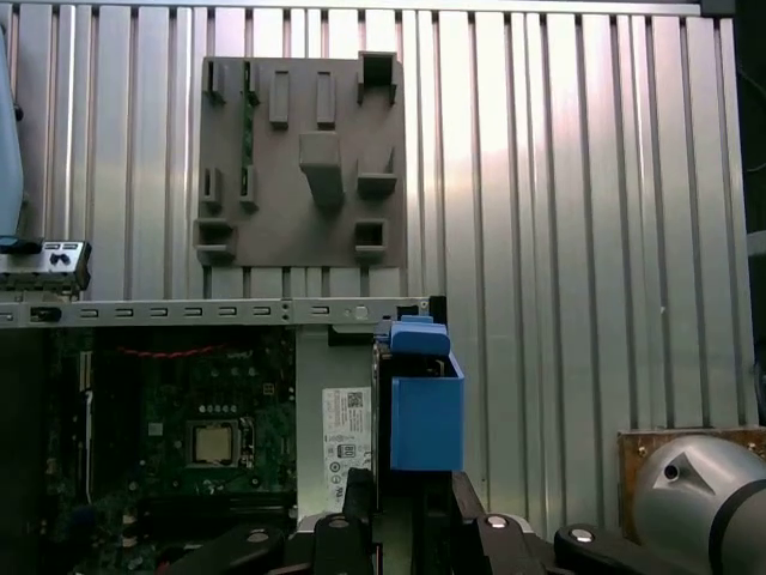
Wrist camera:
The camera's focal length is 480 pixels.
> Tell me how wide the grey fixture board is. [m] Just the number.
0.206
